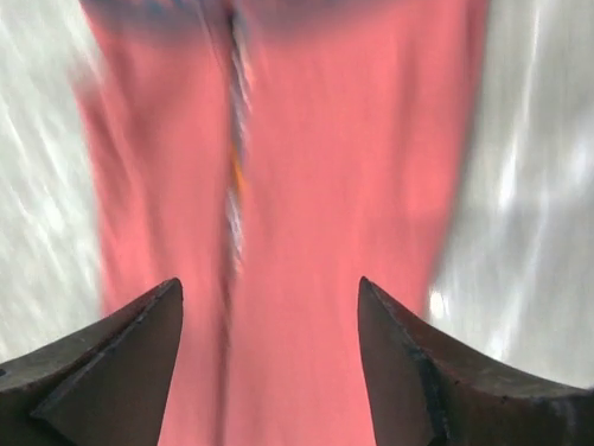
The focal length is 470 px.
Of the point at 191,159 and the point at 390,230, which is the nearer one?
the point at 390,230

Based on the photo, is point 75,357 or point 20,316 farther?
point 20,316

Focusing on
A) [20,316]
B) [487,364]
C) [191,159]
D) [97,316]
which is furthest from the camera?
[20,316]

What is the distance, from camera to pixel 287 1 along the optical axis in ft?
0.837

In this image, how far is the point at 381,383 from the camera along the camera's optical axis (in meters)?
0.111

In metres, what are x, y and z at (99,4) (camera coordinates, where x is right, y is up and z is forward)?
(-0.131, 0.145, 0.306)

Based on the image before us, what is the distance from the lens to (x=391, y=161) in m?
0.246

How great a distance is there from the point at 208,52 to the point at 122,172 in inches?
4.31

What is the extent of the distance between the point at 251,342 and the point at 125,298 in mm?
116

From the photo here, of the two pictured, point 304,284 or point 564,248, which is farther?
point 304,284

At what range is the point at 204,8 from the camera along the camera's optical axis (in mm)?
277

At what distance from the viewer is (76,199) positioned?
1.200ft

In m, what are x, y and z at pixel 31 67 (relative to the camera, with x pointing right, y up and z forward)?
(-0.209, 0.123, 0.360)

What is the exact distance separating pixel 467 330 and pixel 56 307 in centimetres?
34.5

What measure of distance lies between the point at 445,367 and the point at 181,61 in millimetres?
267

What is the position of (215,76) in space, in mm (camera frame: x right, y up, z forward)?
(-50, 89, 285)

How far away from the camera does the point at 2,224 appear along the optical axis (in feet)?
1.374

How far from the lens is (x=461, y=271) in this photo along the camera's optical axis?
24.2 centimetres

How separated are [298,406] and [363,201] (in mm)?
145

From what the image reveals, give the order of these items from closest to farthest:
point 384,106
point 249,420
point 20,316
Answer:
point 384,106 < point 249,420 < point 20,316

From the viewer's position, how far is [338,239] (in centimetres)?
26.6

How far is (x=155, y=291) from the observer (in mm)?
132
